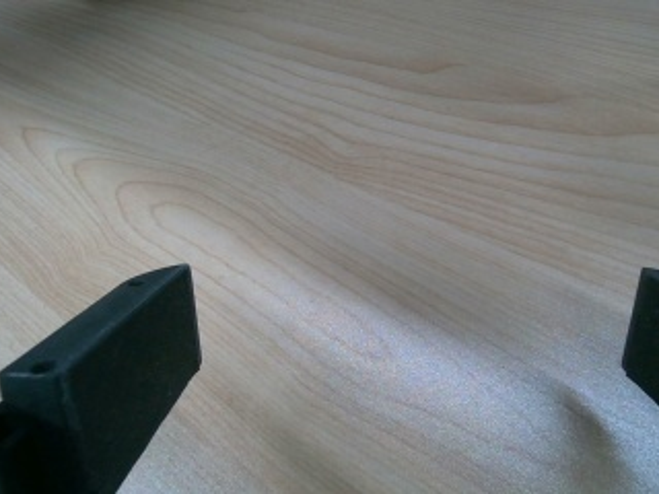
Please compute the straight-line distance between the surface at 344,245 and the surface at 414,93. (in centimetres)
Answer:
12.7 centimetres
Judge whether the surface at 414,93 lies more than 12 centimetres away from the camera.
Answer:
Yep
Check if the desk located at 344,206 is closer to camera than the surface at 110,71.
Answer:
Yep
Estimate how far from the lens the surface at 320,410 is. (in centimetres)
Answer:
16.9 centimetres
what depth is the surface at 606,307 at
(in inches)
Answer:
6.7 inches
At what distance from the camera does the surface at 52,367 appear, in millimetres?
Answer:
61 millimetres
